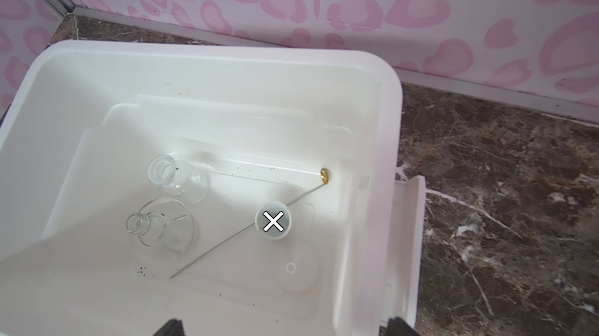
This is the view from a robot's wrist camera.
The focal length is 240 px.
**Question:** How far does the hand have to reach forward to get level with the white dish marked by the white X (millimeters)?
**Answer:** ~190 millimeters

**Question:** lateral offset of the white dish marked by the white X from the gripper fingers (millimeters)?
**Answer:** 8 millimeters to the left

